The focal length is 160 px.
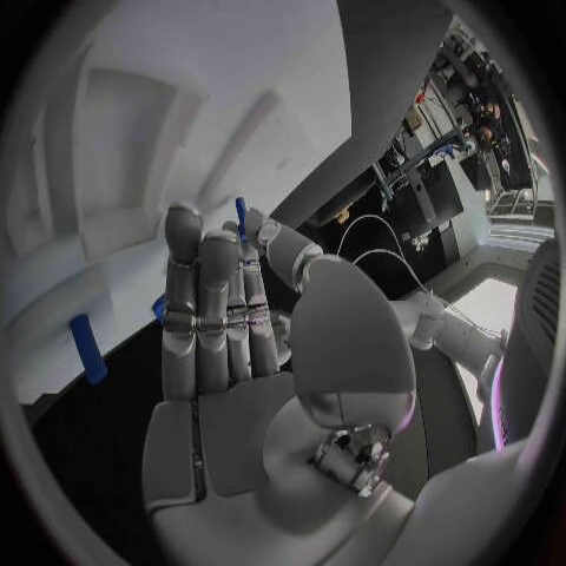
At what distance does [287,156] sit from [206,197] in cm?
7.8

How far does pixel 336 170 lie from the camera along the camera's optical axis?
284mm

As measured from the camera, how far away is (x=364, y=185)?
109.1 cm

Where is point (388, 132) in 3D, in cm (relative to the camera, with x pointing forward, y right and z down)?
(23.1, 23.6, -25.6)

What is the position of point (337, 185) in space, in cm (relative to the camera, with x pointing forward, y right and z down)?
(42.9, 18.2, -23.5)

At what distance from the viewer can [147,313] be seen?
0.203 metres

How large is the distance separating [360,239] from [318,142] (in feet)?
9.335

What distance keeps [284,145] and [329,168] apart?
17.2cm

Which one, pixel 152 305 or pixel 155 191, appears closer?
pixel 155 191

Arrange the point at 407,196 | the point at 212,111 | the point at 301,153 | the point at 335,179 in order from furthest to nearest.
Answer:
the point at 407,196 → the point at 335,179 → the point at 301,153 → the point at 212,111

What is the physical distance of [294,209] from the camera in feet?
1.155

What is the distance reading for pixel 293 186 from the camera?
0.214 metres

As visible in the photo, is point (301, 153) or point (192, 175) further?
point (301, 153)

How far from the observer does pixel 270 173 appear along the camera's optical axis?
139 mm

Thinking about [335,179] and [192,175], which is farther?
[335,179]

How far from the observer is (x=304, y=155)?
14.7 cm

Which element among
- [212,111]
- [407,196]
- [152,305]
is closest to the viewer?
[212,111]

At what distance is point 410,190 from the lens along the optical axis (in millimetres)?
733

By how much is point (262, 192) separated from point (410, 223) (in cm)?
117.6

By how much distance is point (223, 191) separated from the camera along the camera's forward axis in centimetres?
11.3

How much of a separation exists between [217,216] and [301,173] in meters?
0.120

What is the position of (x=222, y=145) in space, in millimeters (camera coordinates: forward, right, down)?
(76, -32, -64)

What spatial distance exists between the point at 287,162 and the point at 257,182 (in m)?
0.034
